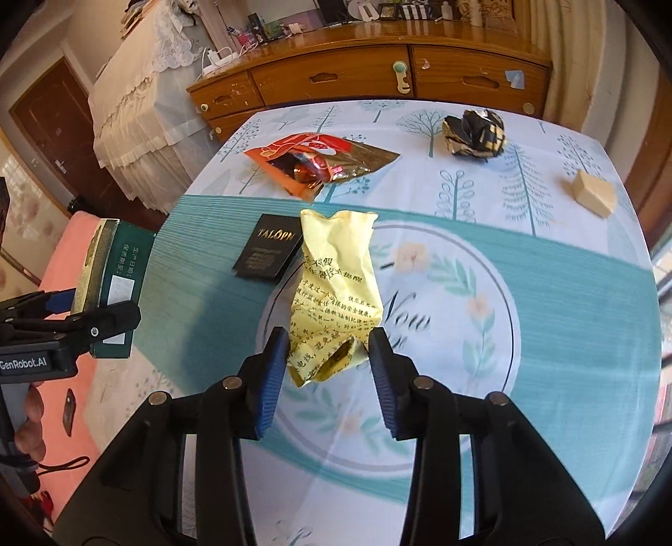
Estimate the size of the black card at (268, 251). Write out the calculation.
Physical span ≈ 7.0 cm
Edges: (254, 279), (288, 215)
Span in the image = √((288 − 254)² + (279 − 215)²) = 72 px
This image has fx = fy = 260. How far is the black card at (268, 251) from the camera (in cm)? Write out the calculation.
Depth = focal length × physical span / span in the image = 260 × 7.0 / 72 = 25.3 cm
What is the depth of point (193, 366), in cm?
20.1
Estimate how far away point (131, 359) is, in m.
0.223
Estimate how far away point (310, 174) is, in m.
0.260
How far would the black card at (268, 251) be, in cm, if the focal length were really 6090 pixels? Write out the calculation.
Depth = focal length × physical span / span in the image = 6090 × 7.0 / 72 = 592.1 cm
